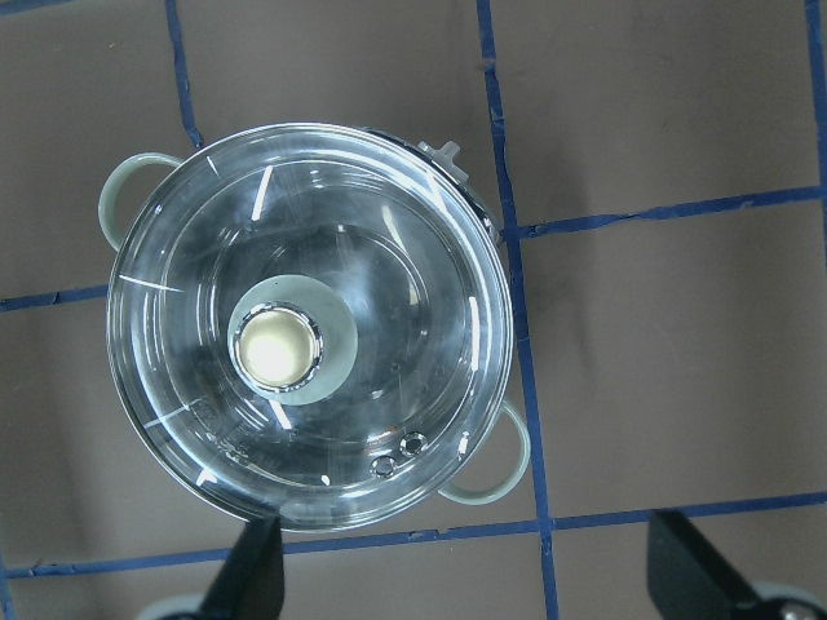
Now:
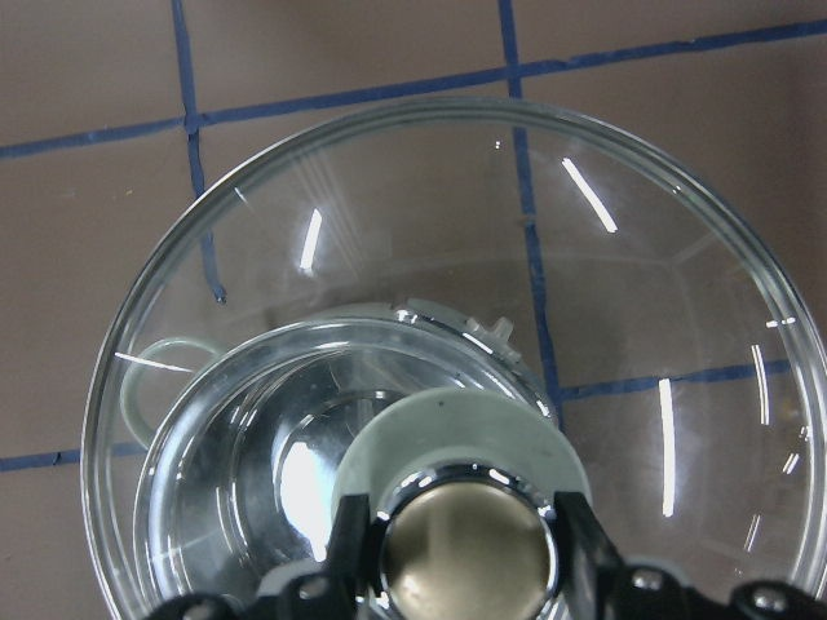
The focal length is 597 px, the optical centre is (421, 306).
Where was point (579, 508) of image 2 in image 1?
on the gripper
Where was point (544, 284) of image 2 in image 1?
[504, 126]
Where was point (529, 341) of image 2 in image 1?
[488, 181]
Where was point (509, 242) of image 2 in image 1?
[471, 85]
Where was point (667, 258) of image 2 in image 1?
[623, 98]
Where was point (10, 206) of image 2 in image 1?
[3, 62]
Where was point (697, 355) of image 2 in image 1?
[649, 193]
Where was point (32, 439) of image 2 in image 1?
[34, 281]
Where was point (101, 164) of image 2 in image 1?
[84, 19]
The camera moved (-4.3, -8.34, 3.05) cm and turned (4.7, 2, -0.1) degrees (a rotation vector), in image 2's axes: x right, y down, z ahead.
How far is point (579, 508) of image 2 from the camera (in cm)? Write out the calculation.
Same point in image 1: it moves with the camera, so can't triangulate
Depth ≈ 14.4 cm
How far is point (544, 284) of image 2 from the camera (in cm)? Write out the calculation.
Same point in image 1: (504, 126)
Lens distortion: small
With the camera's turn undone = (504, 126) rotated by (-4.7, -2, 0.1) degrees = (482, 179)
Shift in y = 179 − 284 = -105 px
Pixels from centre = 179 − 306 = -127 px
Depth = (focal length × move down − pixels from centre × move ahead) ÷ shift = (597 × (-8.34) − (-127) × 3.05) ÷ (-105) = (-4978.98 − (-387.35)) ÷ (-105) = -4591.63 ÷ (-105) = 43.7 cm
